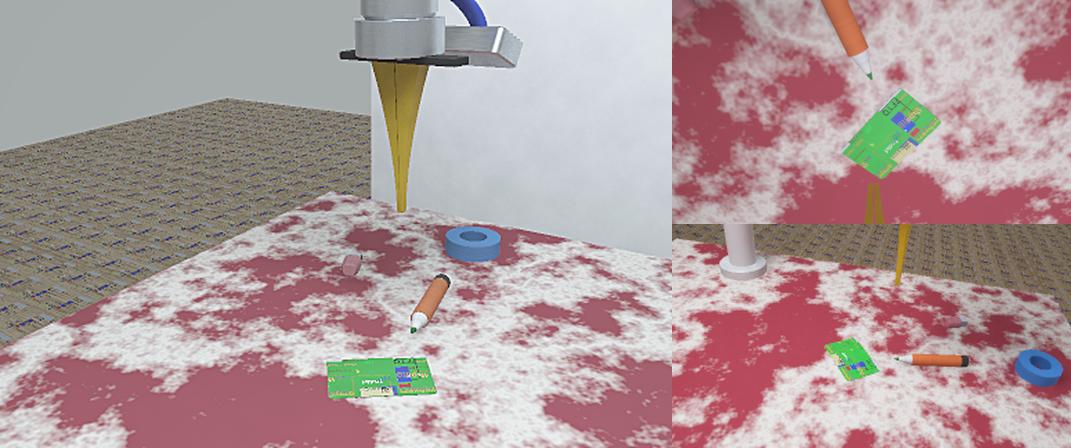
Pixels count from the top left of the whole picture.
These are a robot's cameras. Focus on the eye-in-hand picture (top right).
Q: what in-plane offset gets the end effector aligned with the marker at x=849, y=32 in the wrist cam view
Use centimeters. No need to be exact.
A: 2 to the left, then 5 up
Q: find the forward offset of the card at x=891, y=134 from the fingertips along the tool axis
Use centimeters. No need to be exact. Digits only.
A: 13
Q: How much lateral travel brings the tool tip in line with the card at x=891, y=134? Use centimeters. No need to be exact.
A: 2 to the right
Q: how far in front of the tool tip is the marker at x=849, y=32, along the approach
Use centimeters. No need to be exact. Digits only.
A: 11
